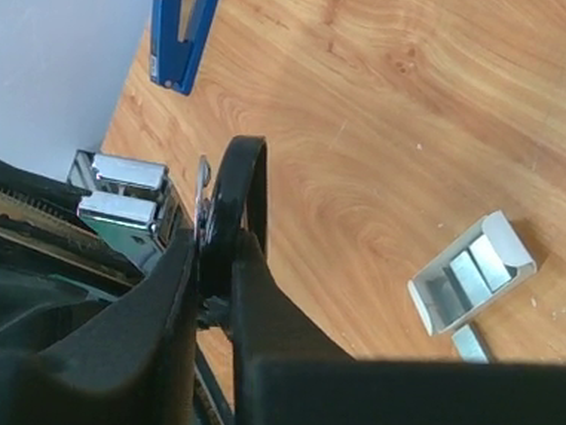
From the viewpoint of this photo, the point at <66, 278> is 21.2 cm away.
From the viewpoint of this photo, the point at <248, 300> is 9.9 cm away.
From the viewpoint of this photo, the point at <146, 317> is 9.1 cm away.
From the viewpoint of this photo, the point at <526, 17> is 31.6 cm away.
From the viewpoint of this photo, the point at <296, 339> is 8.5 cm away.
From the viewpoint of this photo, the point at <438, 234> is 34.4 cm away.
